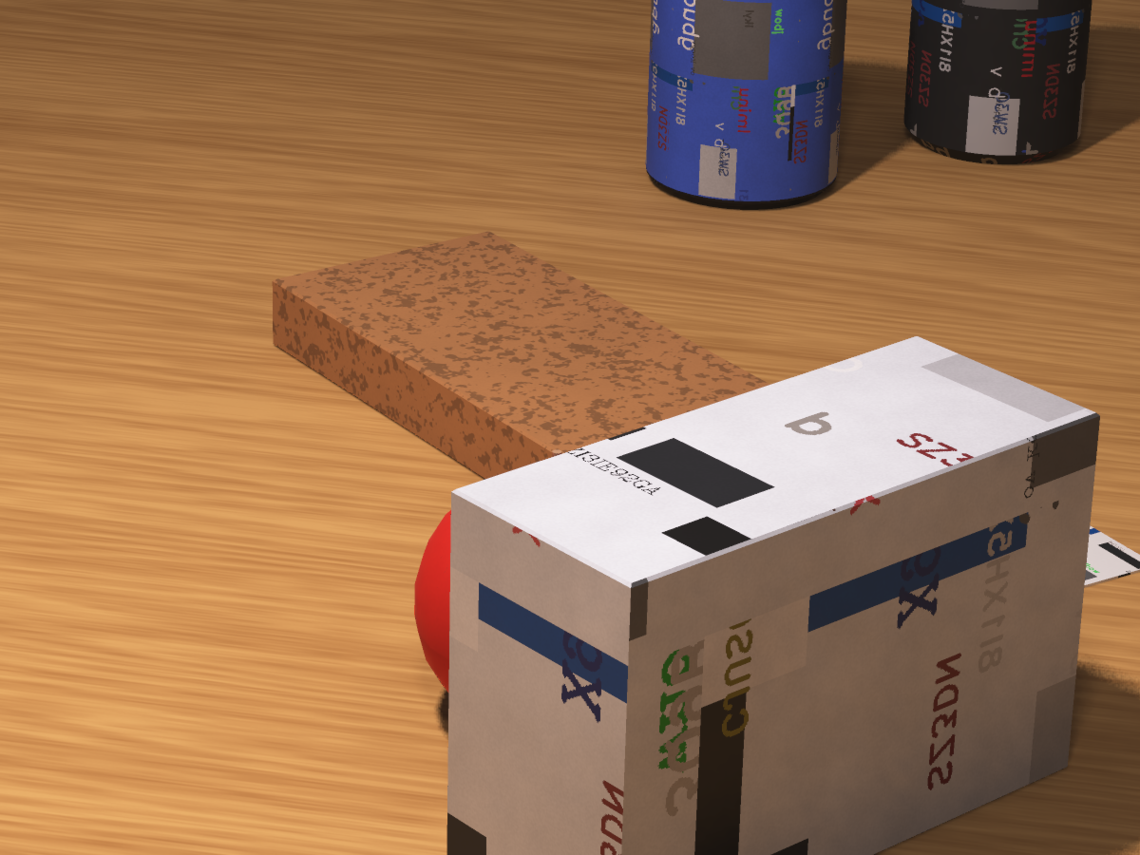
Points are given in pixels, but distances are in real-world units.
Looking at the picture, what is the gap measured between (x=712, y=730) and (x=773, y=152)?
0.512 m

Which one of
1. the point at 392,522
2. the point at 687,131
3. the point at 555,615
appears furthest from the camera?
the point at 687,131

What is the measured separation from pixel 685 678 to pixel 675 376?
304 mm

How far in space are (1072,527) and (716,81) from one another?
43.5cm

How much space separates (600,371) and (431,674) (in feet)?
0.562

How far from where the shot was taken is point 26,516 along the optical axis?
3.569ft

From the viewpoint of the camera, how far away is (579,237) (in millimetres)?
1316

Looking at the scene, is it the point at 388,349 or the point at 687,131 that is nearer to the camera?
the point at 388,349

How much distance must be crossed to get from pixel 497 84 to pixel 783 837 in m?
0.643

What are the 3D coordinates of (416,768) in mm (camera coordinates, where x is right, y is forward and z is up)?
(-41, 952, -91)

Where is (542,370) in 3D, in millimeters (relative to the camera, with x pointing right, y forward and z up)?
(-9, 1139, 18)

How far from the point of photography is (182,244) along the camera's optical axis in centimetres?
130.0

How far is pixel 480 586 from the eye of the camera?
86.6 centimetres

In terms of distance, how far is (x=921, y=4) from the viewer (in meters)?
1.392

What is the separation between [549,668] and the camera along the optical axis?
0.852 m

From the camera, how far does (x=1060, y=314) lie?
125.9cm

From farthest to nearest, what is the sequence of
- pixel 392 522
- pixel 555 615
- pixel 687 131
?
1. pixel 687 131
2. pixel 392 522
3. pixel 555 615

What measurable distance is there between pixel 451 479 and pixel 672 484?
25.7cm

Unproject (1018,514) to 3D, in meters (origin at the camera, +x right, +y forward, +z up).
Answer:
(0.115, 0.908, -0.022)

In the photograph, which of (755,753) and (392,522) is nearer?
(755,753)

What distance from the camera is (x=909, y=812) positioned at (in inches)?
36.20

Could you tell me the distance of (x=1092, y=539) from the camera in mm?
1090
